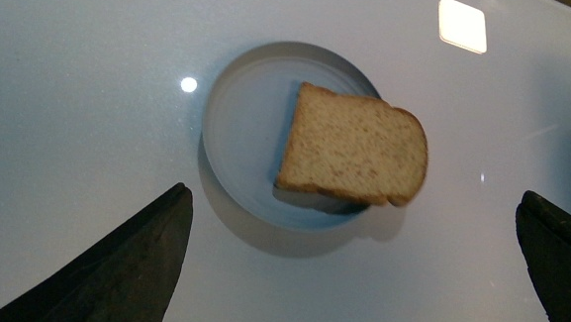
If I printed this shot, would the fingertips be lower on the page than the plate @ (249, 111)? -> Yes.
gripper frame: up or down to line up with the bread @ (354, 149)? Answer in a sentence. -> For pointing at the bread @ (354, 149), the required vertical shift in gripper coordinates is down.
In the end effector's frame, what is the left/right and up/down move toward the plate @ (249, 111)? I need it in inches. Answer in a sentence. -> In the gripper's frame, pointing the fingers straight at the plate @ (249, 111) calls for a shift of 3.0 inches to the left and 4.9 inches down.
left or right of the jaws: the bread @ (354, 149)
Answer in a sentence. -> In the photo, the bread @ (354, 149) is found to the right of the gripper.
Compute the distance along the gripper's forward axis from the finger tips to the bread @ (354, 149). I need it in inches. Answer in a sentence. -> The along-axis distance from the fingertips to the bread @ (354, 149) works out to 9.6 inches.
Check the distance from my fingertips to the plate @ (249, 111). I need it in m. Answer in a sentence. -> The gap from the gripper tips to the plate @ (249, 111) is around 0.308 metres.
